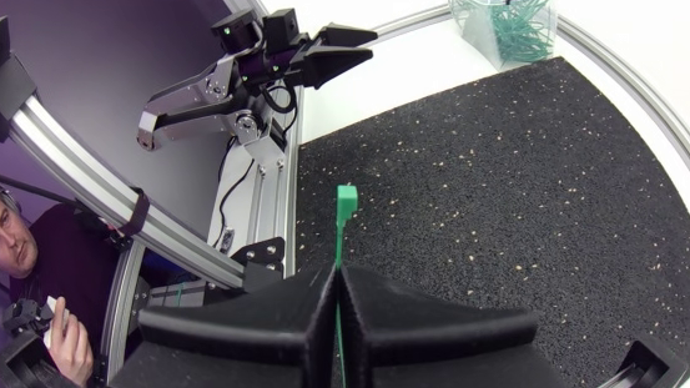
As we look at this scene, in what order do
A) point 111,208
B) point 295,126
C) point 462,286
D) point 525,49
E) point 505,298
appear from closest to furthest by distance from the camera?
point 111,208
point 505,298
point 462,286
point 525,49
point 295,126

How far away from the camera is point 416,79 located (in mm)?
549

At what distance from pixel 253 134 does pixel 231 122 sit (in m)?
0.043

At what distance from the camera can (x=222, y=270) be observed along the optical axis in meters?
0.297

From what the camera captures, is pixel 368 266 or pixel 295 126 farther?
pixel 295 126

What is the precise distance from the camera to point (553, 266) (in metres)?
0.248

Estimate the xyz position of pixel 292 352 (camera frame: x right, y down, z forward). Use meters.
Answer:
(-0.008, 0.025, 0.040)

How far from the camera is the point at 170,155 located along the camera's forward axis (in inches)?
57.71

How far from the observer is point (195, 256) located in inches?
10.39

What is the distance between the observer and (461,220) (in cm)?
33.3

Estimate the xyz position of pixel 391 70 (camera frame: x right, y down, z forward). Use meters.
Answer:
(0.107, -0.285, 0.606)

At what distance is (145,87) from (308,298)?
1.770 meters

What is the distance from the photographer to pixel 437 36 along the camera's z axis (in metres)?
0.623

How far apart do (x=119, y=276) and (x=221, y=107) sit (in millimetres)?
516

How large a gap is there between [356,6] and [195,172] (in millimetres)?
1431

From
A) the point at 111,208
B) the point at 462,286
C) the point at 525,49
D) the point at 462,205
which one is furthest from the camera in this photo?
the point at 525,49

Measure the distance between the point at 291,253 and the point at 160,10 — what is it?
1719mm

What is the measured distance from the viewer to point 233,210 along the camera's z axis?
21.70 inches

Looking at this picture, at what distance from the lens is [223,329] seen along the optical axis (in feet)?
0.121

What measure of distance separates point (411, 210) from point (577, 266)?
23.1 cm

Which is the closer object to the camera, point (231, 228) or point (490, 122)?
point (490, 122)

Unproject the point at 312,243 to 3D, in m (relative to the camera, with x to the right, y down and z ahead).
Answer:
(-0.048, 0.073, 0.411)

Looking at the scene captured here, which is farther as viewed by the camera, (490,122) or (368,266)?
(490,122)
